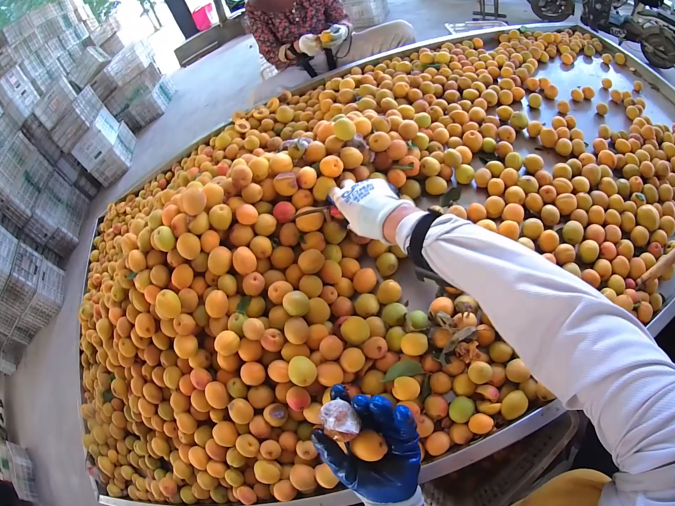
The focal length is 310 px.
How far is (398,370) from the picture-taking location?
42.8 cm

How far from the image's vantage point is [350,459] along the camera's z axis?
28.1 centimetres

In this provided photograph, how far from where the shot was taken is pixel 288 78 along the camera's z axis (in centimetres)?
105.1

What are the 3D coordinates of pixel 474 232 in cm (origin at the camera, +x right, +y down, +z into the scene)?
(15.3, -2.3, 32.1)

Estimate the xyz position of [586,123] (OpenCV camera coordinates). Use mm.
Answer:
(672, -366, 583)

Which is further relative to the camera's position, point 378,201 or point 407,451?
point 378,201

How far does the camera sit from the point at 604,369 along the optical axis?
0.500 ft

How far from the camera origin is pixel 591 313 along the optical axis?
18.8 cm

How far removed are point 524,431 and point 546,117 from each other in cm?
76.4

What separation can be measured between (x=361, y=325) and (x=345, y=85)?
0.65 meters

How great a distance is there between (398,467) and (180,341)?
38.9 cm

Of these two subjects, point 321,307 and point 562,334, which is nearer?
point 562,334

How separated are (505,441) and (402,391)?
16.8 cm

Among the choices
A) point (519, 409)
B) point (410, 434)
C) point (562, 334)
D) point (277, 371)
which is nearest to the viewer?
point (562, 334)

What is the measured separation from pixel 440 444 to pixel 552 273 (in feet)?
0.97

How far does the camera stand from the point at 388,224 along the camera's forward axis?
0.42 metres

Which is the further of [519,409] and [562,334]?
[519,409]

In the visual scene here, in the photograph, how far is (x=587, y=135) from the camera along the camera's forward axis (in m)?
0.56

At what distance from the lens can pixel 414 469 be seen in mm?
275

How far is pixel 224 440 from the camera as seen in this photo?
418 millimetres

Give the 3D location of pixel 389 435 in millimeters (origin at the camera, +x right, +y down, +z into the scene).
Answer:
(50, 199, 290)

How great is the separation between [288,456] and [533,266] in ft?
1.46

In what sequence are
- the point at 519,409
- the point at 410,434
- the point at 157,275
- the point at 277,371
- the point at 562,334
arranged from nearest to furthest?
the point at 562,334, the point at 410,434, the point at 519,409, the point at 277,371, the point at 157,275
